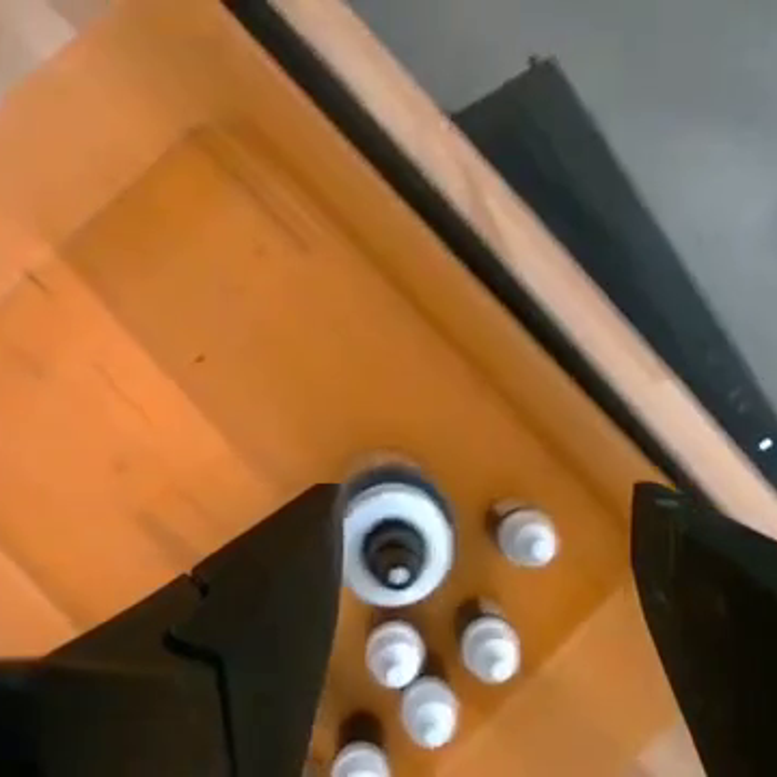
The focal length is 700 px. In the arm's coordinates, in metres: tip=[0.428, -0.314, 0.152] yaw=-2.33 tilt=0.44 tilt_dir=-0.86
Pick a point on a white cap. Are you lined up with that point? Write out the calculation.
White cap: pixel (396, 650)
Spot straight below the gripper: (438, 471)
Gap right in the image ≈ -0.016 m
Gap up in the image ≈ -0.055 m
Image right, in the arm's axes = (cos(yaw), sin(yaw)) = (cos(-2.33), sin(-2.33)) = (-0.688, -0.725)
Image up, in the arm's axes = (-sin(yaw), cos(yaw)) = (0.725, -0.688)
Move = gap right * image right + gap up * image up = -0.016 * (-0.688, -0.725) + (-0.055) * (0.725, -0.688) = (-0.029, 0.049) m
Goal = tip + move = (0.428, -0.314) + (-0.029, 0.049) = (0.399, -0.265) m
Length of the move = sqrt((-0.029)^2 + 0.049^2) = 0.057 m
Lined up (within 0.02 m)? 0.057 >= 0.02, so no
